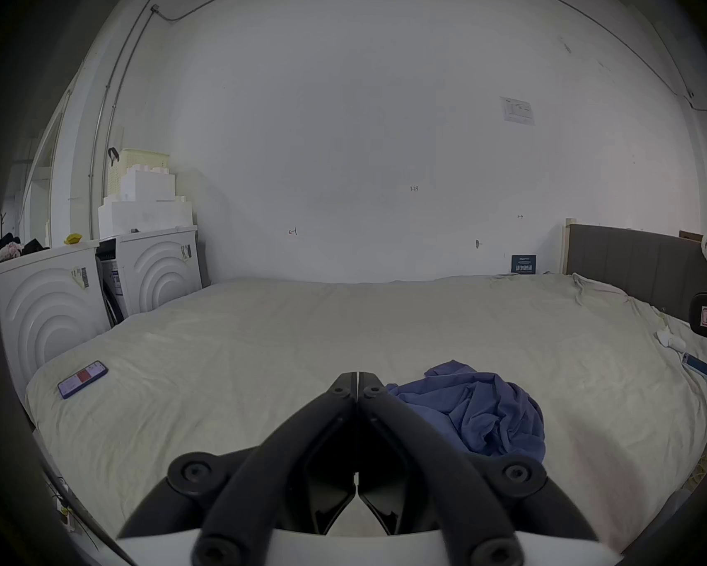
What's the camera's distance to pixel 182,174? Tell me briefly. Depth: 1.189 metres.
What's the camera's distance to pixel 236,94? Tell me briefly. Depth: 1.020 metres.
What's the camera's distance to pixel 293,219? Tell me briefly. Depth: 1.188 metres.
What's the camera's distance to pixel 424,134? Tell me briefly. Depth: 0.997 metres.
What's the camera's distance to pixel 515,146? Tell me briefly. Depth: 0.937 metres.
